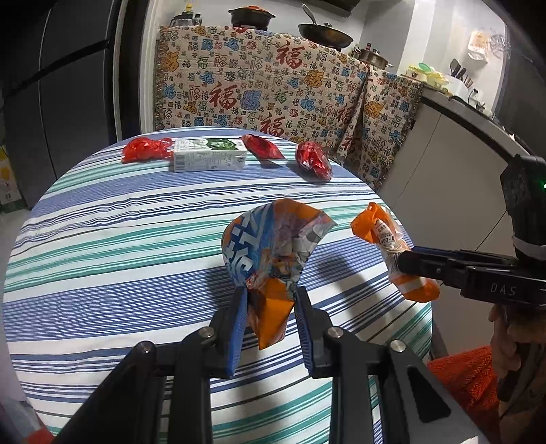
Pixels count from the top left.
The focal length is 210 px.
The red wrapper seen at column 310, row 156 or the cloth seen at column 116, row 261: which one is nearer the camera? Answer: the cloth
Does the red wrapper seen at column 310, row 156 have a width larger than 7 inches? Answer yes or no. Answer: no
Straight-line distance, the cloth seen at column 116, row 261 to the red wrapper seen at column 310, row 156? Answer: 13.2 inches
